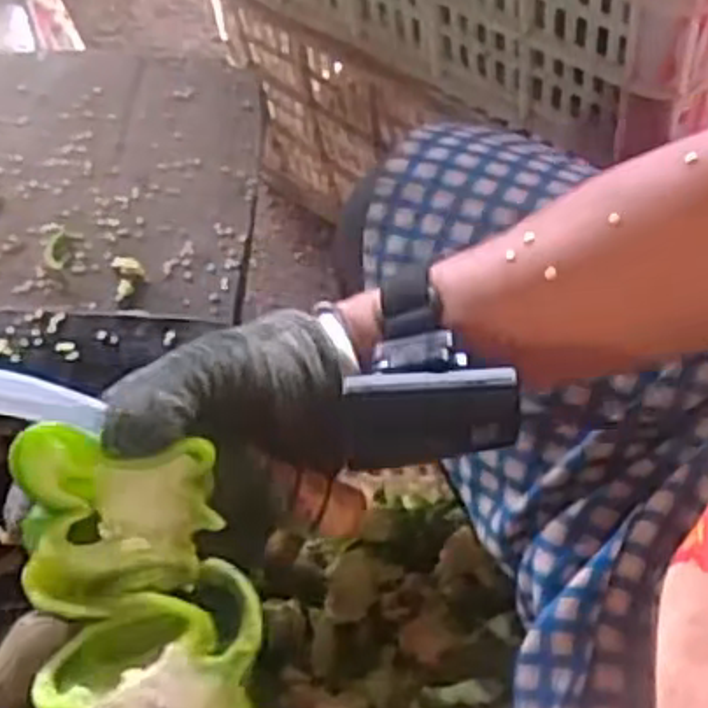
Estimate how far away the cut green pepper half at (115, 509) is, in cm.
37.4
